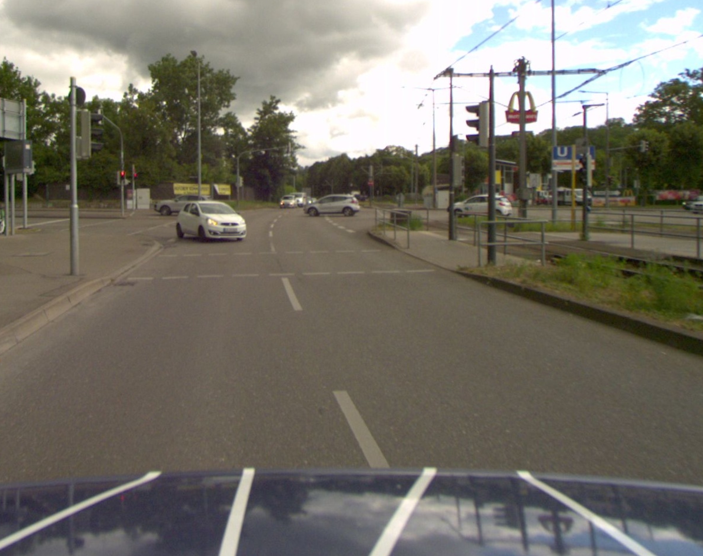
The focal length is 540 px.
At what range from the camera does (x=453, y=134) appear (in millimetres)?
16633

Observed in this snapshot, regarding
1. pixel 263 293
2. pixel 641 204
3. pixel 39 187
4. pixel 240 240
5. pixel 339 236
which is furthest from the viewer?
pixel 641 204

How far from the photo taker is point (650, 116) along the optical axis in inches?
2828

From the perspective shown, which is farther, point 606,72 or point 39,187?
point 39,187

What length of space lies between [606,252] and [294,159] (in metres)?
53.1

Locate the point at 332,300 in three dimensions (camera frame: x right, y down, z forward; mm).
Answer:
(-403, 336, 9067)

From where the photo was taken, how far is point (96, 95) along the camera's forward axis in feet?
180

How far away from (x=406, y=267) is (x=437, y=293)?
3.33 metres

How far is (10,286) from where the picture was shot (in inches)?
348

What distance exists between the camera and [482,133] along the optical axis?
11.0 metres

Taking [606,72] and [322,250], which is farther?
[606,72]

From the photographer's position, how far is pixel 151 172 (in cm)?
4651

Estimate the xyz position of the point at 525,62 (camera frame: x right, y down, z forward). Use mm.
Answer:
(7983, -10236, 26224)

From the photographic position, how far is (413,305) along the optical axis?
861 centimetres

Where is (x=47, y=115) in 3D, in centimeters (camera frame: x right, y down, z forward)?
(-2929, -1535, 4567)

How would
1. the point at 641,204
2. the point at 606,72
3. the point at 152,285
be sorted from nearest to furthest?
the point at 152,285 < the point at 606,72 < the point at 641,204

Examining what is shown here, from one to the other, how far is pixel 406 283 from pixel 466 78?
1865cm

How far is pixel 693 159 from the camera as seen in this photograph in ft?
220

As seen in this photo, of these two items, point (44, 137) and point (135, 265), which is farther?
point (44, 137)

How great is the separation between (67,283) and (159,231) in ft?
51.1

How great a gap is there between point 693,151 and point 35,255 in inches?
2698

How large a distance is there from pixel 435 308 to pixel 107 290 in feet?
19.0

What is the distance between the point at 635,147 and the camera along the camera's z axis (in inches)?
2482
